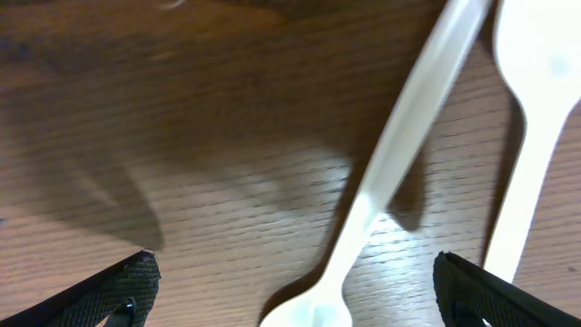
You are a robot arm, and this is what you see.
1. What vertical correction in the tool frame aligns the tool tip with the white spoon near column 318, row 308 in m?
In gripper coordinates, the vertical delta from the gripper's pointing axis to the white spoon near column 318, row 308 is 0.028 m down.
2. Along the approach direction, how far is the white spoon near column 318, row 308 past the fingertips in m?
Counting only the direction the gripper points, the white spoon near column 318, row 308 is ahead of the jaw tips by 0.007 m.
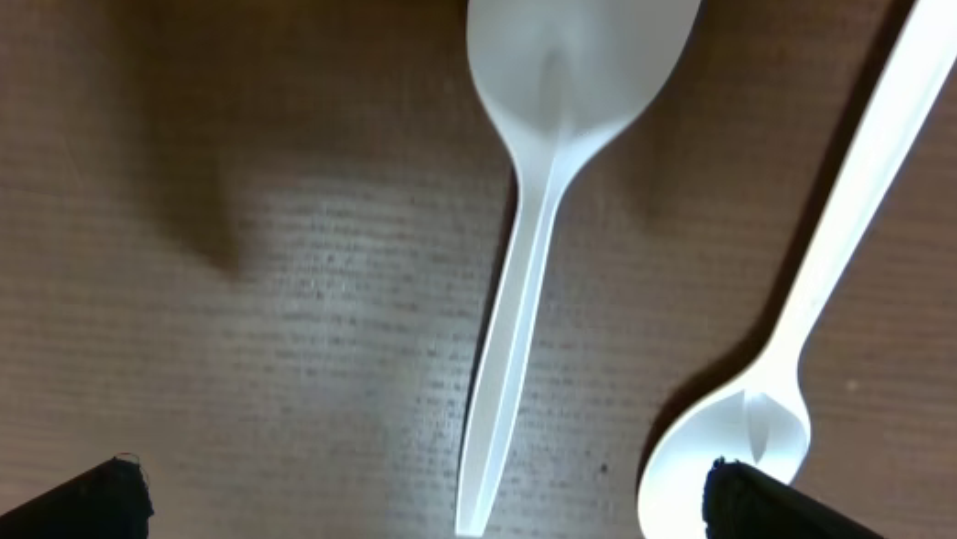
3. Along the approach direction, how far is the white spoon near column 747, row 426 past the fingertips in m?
Counting only the direction the gripper points, the white spoon near column 747, row 426 is ahead of the jaw tips by 0.039 m.
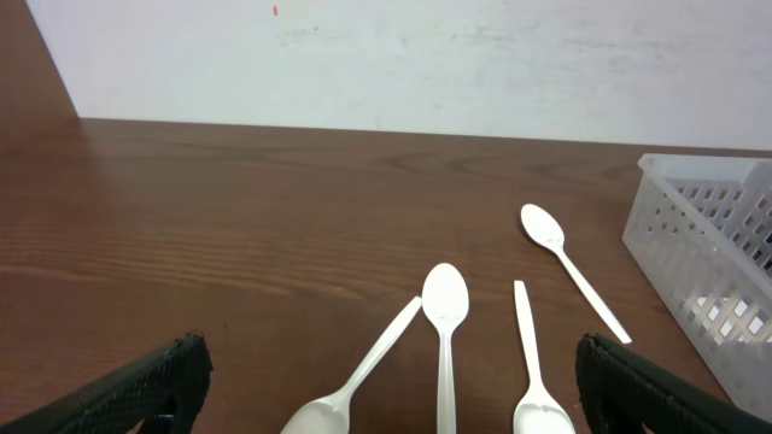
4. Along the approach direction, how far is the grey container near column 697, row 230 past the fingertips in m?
Counting only the direction the gripper points, the grey container near column 697, row 230 is ahead of the jaw tips by 0.175 m.
